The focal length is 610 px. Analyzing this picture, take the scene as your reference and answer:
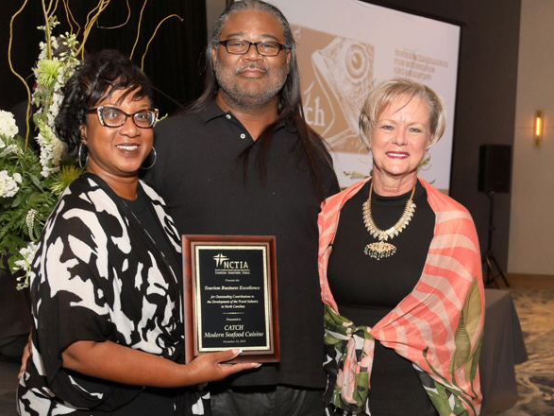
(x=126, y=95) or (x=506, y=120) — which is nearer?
(x=126, y=95)

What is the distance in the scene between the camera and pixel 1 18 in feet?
13.3

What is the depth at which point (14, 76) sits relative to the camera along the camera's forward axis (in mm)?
4066

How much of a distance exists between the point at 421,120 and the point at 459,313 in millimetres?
573

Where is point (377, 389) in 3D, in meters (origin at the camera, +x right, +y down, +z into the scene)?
(0.31, 0.55, 1.84)

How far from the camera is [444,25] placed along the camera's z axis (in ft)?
25.1

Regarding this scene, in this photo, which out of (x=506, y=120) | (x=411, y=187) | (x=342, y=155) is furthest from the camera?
(x=506, y=120)

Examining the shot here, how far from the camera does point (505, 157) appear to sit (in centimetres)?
927

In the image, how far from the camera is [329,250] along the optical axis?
1912mm

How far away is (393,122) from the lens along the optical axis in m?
1.82

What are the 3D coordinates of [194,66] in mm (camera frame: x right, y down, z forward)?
(-775, -1329, 5748)

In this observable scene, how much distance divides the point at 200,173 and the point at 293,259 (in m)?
0.41

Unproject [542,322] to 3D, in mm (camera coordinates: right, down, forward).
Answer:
(3136, 1358, 7255)

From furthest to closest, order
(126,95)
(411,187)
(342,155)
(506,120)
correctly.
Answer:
(506,120) > (342,155) > (411,187) > (126,95)

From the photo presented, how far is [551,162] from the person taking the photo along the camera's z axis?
9.67 meters

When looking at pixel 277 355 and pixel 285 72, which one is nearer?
pixel 277 355

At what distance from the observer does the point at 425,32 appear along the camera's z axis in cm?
734

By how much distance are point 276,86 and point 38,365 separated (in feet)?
3.68

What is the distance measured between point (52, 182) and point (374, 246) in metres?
1.03

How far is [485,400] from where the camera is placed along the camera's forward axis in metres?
3.97

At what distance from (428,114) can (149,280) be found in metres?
0.95

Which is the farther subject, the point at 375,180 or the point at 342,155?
the point at 342,155

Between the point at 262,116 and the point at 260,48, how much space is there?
0.23 metres
